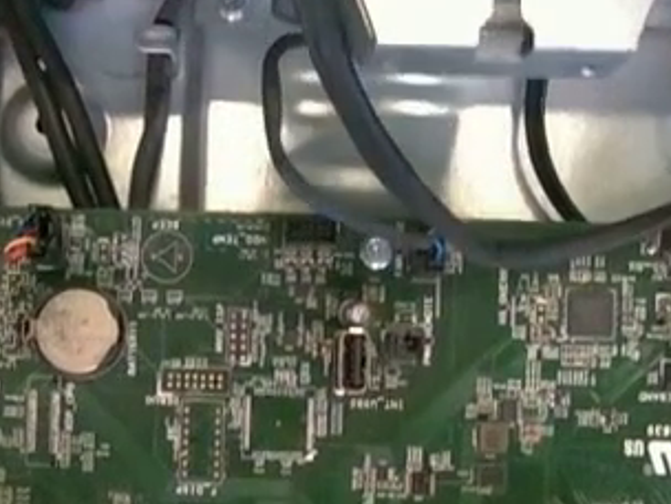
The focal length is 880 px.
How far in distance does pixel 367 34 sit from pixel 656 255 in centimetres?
11.5

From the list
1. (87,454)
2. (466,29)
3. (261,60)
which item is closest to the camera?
(466,29)

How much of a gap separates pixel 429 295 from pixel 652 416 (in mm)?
61

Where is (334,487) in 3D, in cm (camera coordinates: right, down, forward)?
(0.0, 5.6, 20.6)

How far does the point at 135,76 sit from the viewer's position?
0.769ft

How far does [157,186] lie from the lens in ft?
0.751

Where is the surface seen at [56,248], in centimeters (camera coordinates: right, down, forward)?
(-6.8, -0.1, 20.9)

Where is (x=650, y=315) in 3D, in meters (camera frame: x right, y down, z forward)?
(0.075, 0.016, 0.219)

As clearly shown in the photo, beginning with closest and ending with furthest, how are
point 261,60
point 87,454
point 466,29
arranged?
point 466,29, point 87,454, point 261,60

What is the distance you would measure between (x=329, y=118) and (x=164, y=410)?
3.40 inches

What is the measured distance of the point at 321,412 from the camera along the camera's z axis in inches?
8.21

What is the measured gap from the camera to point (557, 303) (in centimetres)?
21.8

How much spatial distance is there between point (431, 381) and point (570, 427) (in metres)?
0.035

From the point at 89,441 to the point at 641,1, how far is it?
0.477ft

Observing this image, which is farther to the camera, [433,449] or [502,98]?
[502,98]

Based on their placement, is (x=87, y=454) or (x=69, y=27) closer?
(x=87, y=454)

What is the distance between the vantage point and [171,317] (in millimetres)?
209

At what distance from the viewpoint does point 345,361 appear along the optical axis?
7.88 inches

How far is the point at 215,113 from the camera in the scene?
232 millimetres

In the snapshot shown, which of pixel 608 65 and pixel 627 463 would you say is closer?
pixel 608 65

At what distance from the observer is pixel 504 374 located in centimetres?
21.4

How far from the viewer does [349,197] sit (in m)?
0.229

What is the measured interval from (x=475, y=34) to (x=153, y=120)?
0.113 m
